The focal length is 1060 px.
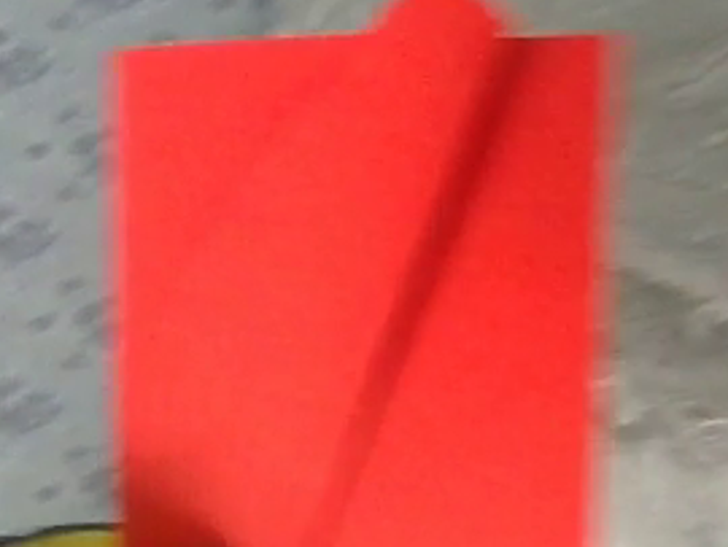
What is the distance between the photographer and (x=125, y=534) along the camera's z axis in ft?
0.671

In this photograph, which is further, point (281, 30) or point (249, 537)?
point (281, 30)

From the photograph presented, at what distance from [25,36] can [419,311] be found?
24.86 inches

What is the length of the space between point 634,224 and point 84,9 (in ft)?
1.685

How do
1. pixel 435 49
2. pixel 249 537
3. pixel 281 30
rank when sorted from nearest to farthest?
pixel 435 49 < pixel 249 537 < pixel 281 30

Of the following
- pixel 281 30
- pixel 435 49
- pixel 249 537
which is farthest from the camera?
pixel 281 30

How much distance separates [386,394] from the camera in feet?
0.585

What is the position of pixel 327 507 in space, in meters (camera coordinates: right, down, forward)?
(-0.006, 0.041, 0.184)

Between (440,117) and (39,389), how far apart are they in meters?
0.608

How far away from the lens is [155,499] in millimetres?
201

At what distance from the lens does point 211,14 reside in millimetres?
788

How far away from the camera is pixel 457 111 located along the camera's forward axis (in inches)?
6.66

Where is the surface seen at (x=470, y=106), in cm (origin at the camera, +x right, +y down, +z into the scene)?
(1.7, -2.6, 16.8)

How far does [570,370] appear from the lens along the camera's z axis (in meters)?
0.168

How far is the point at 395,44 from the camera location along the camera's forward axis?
0.571ft

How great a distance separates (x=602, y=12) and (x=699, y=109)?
0.221 feet

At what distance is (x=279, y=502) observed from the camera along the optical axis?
18.8cm

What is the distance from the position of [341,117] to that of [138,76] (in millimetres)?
43

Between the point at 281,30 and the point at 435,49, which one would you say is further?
the point at 281,30

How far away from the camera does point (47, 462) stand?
0.724 m

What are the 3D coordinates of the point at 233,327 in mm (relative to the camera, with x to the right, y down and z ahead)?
(-23, 10, 191)

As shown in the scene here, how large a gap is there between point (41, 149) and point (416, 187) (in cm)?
61.1
